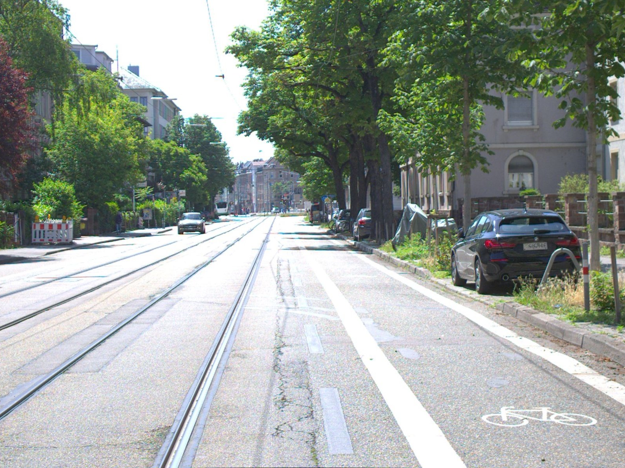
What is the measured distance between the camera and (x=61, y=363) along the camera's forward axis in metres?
12.6

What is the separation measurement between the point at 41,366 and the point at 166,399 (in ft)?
9.07

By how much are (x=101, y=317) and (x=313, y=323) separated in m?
3.05

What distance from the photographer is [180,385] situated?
10.9 m

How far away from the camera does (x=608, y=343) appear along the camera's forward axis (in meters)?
13.6

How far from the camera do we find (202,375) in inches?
460

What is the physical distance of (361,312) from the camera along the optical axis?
18.2 meters

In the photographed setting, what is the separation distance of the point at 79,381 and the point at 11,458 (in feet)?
11.2

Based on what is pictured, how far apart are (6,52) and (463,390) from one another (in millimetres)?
39003

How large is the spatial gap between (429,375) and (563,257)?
9124mm

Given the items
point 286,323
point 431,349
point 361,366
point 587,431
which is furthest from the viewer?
point 286,323

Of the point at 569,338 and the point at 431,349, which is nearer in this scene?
the point at 431,349

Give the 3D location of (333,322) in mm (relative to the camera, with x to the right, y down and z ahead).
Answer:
(267, 1093, 16655)

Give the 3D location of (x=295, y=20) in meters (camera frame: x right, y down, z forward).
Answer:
(-0.76, -9.21, 57.93)

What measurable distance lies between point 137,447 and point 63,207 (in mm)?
62838

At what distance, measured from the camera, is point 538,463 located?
7684 millimetres

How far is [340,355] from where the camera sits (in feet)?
42.5

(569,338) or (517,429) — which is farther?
(569,338)

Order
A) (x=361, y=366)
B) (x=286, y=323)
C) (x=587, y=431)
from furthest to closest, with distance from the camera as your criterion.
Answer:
1. (x=286, y=323)
2. (x=361, y=366)
3. (x=587, y=431)

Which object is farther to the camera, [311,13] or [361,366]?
[311,13]

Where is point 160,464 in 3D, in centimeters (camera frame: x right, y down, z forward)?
(-87, 132, 767)

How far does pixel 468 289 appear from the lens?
23.4 meters

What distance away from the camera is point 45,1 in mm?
66016
